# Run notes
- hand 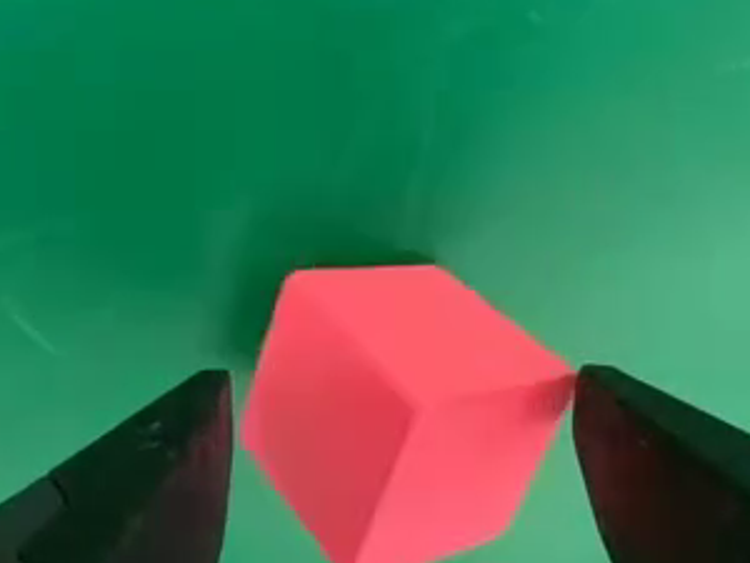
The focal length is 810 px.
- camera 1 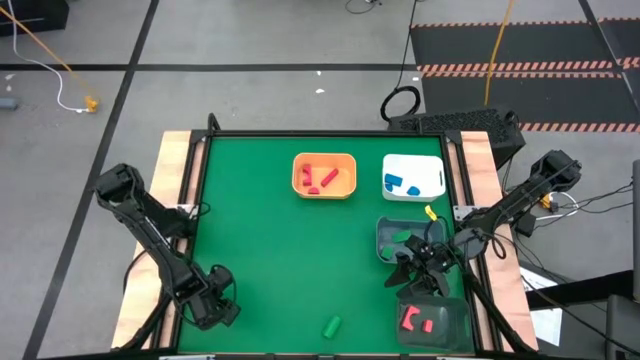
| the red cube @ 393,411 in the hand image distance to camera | 8.7cm. |
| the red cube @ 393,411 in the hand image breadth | 3.9cm. |
